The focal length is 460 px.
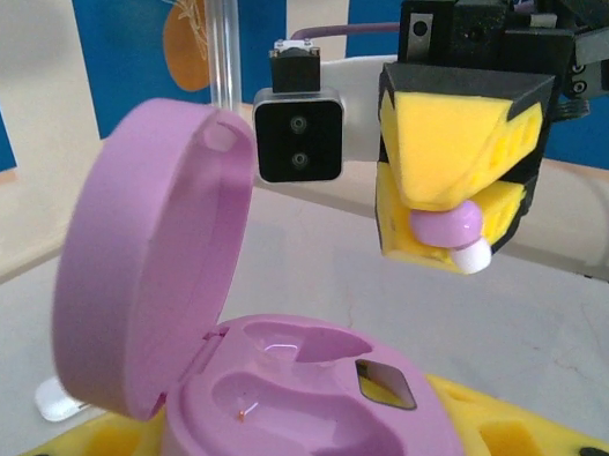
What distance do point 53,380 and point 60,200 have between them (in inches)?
12.07

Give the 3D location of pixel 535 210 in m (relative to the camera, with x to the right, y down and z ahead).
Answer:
(0.346, -0.026, 0.675)

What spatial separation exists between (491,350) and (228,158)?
0.47 metres

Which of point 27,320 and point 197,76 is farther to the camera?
point 197,76

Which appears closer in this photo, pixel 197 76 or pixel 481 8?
pixel 481 8

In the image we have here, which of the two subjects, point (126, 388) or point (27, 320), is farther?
point (27, 320)

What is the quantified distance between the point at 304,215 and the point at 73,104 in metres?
0.37

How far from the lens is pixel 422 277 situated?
1.949 ft

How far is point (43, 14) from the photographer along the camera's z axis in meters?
0.55

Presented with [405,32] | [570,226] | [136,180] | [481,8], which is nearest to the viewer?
[136,180]

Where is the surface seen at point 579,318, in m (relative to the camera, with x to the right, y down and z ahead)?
(0.324, 0.106, 0.529)

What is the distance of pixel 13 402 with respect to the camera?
407mm

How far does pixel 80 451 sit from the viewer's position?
0.208ft

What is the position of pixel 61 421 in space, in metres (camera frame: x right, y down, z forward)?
(-0.209, 0.167, 0.387)

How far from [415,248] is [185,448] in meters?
0.10

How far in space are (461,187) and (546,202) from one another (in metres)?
0.62

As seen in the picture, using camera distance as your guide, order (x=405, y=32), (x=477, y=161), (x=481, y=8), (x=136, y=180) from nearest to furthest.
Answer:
(x=136, y=180) → (x=477, y=161) → (x=481, y=8) → (x=405, y=32)

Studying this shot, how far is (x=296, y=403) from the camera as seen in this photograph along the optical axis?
6.4 cm

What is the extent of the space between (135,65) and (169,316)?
70.2cm

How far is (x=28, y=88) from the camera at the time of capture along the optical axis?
55.3 cm

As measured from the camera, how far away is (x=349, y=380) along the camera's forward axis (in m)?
0.07

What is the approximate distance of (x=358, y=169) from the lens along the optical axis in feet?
2.63

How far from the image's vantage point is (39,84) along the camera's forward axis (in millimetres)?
565
